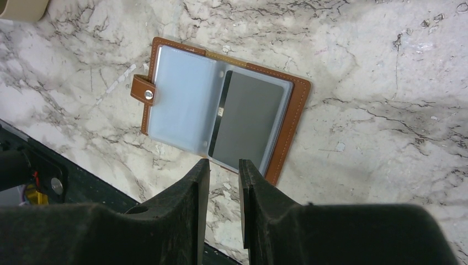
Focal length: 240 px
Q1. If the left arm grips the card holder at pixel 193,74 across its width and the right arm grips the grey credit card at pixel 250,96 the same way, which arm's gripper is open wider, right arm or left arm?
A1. left arm

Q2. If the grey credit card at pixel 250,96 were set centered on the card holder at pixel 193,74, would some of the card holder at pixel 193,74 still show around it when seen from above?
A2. yes

